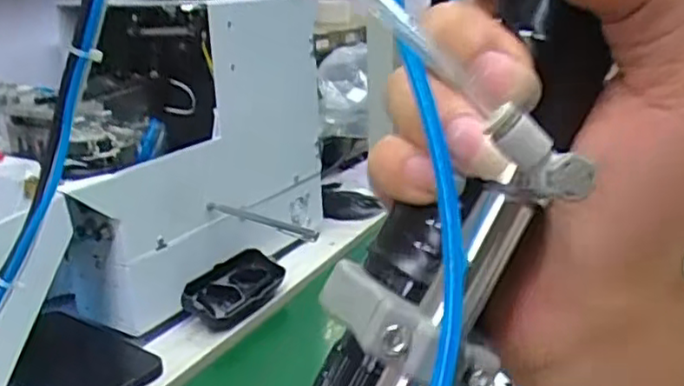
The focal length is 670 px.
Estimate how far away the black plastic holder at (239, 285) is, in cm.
62.9
